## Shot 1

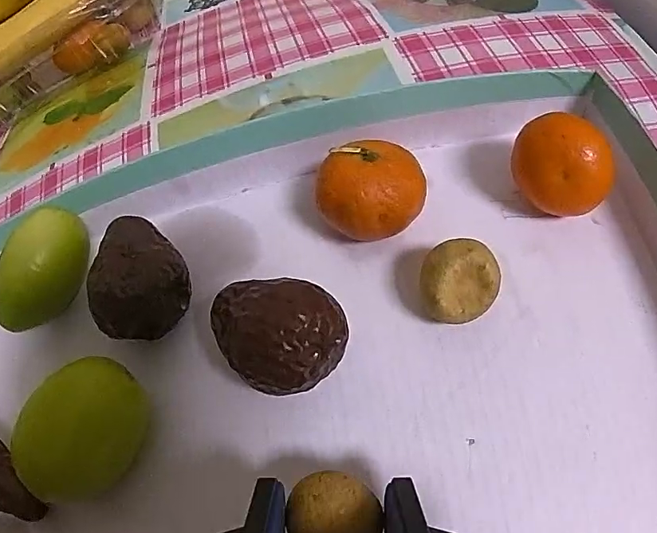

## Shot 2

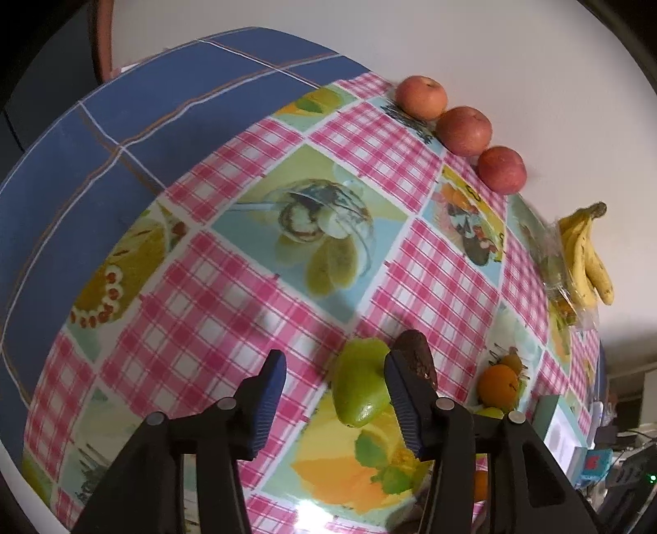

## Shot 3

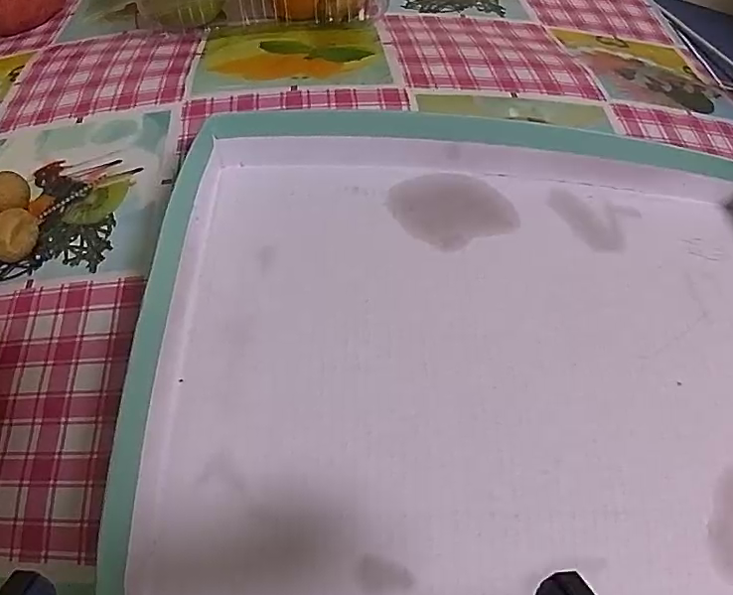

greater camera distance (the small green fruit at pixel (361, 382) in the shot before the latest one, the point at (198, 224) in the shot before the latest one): point at (198, 224) in the shot before the latest one
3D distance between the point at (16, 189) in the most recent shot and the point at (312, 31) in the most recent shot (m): 0.220
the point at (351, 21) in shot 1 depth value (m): 0.239
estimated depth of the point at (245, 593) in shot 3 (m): 0.169
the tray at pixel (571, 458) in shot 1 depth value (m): 0.122
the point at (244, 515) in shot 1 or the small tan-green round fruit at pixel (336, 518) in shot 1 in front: small tan-green round fruit at pixel (336, 518) in shot 1
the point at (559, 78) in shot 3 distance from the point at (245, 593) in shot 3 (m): 0.331
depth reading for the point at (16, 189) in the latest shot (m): 0.262
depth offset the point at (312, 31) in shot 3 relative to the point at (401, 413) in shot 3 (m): 0.174
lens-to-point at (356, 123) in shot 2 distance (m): 0.225
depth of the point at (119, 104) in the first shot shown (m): 0.248
